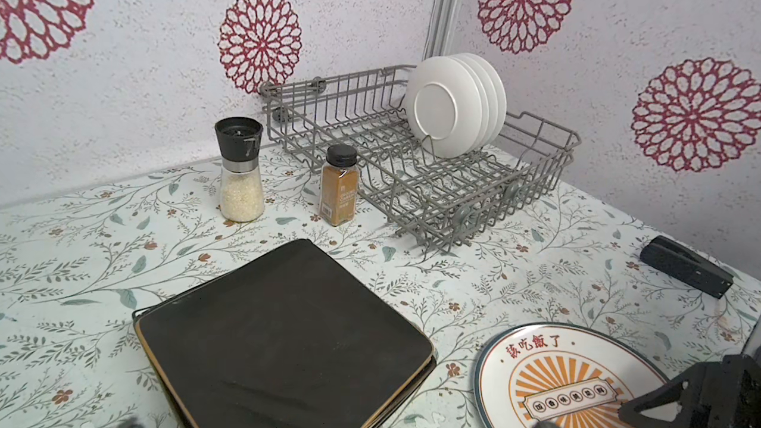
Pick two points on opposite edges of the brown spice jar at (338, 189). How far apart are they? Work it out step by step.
Real span ≈ 11.1 cm
Opposite edges: (337, 225), (341, 145)
Span in pixels = √((341 − 337)² + (225 − 145)²) = 80 px
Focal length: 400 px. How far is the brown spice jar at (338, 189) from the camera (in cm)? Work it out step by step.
Depth = focal length × real span ÷ span in pixels = 400 × 11.1 ÷ 80 = 55.5 cm
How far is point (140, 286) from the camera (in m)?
0.473
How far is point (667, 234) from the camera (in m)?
0.727
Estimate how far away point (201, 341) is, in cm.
35.4
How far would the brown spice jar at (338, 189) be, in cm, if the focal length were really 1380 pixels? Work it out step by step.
Depth = focal length × real span ÷ span in pixels = 1380 × 11.1 ÷ 80 = 191.5 cm
